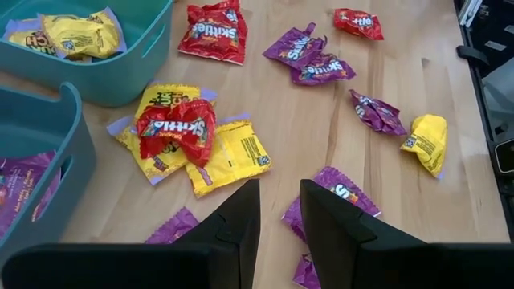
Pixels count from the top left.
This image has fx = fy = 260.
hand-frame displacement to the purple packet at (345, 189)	7.9 centimetres right, 7.8 centimetres down, 14.4 centimetres forward
